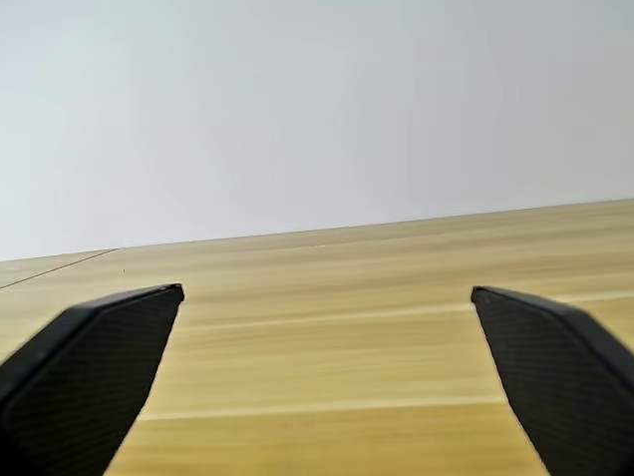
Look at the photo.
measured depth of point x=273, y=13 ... 512 mm
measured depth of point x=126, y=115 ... 569 mm
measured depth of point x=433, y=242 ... 465 mm
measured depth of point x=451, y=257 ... 401 mm
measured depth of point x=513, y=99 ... 534 mm
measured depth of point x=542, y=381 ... 64 mm
